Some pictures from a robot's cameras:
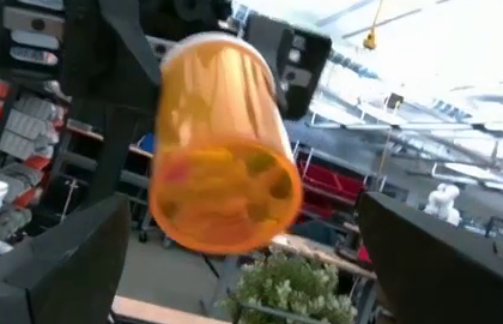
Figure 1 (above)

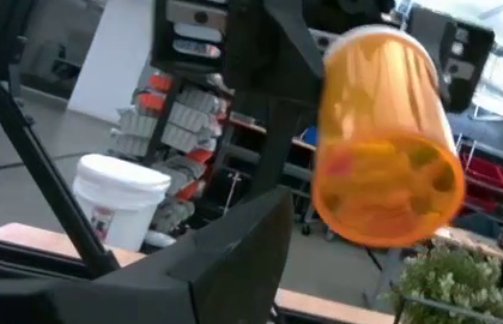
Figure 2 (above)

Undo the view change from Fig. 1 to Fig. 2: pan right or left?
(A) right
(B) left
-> A
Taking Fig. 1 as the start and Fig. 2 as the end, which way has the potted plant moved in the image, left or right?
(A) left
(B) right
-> B
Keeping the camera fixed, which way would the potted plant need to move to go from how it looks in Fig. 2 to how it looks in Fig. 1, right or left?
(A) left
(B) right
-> A
